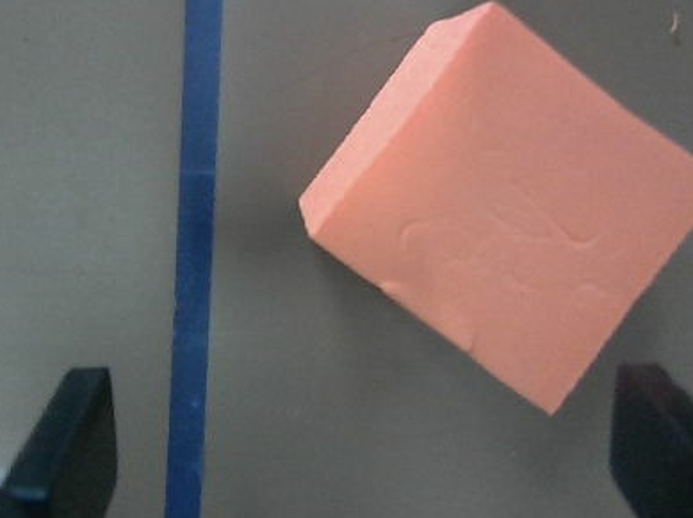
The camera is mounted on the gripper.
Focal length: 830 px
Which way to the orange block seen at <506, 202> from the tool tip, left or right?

right

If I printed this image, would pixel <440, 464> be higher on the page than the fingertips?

no

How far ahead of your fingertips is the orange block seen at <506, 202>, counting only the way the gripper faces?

1.6 centimetres

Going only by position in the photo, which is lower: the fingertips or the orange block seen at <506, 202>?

the fingertips

